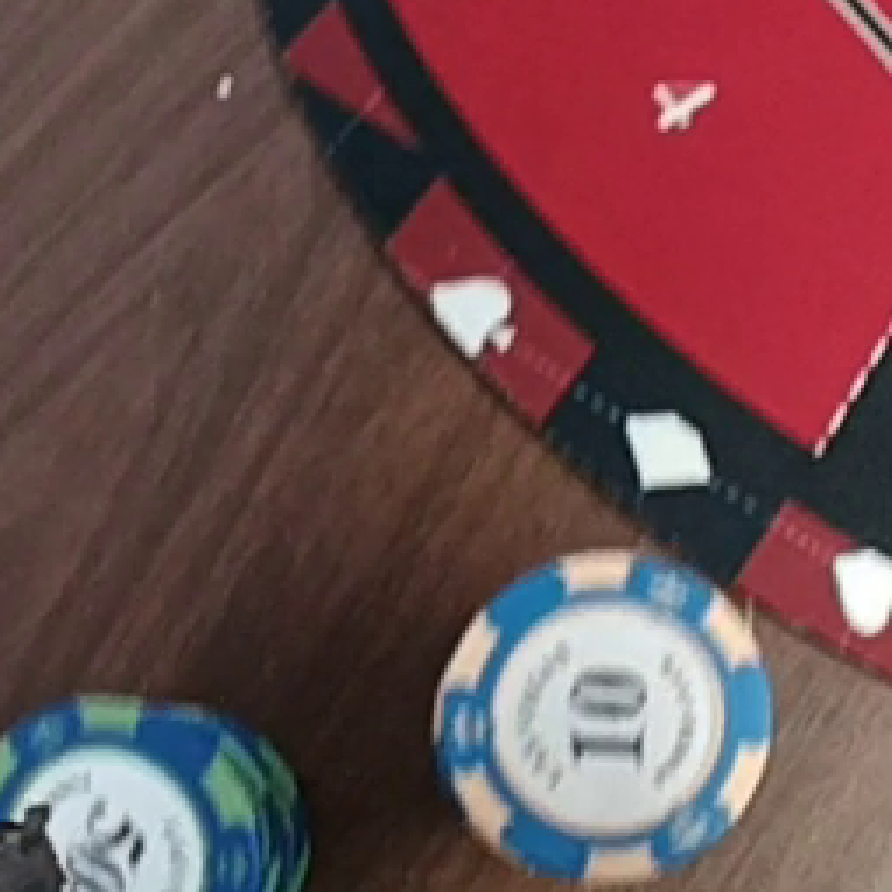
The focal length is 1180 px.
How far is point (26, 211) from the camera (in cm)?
21.8
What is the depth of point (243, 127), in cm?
22.4
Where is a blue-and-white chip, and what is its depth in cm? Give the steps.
Location: (606, 701)
Endpoints: (435, 717), (771, 717)
Apparent size = 771 − 435 = 336 px
Physical size ≈ 4.1 cm
Distance = focal length × physical size ÷ apparent size = 1180 × 4.1 ÷ 336 = 14.4 cm
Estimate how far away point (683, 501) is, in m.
0.19
